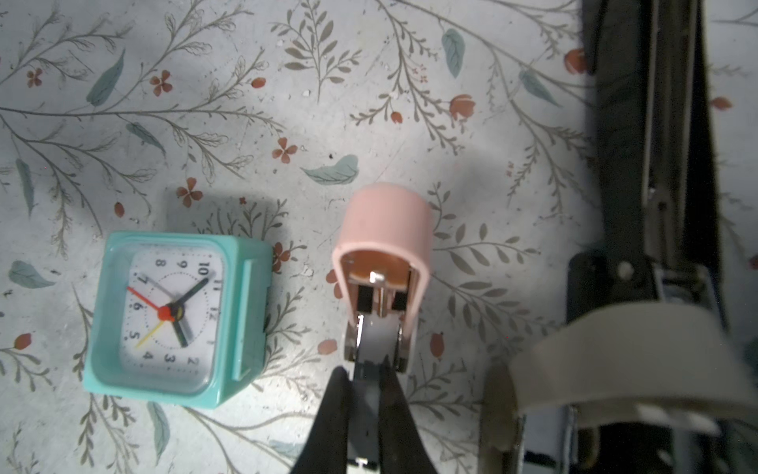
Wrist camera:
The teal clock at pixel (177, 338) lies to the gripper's left.
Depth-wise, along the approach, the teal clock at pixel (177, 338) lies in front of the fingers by 1.5cm.
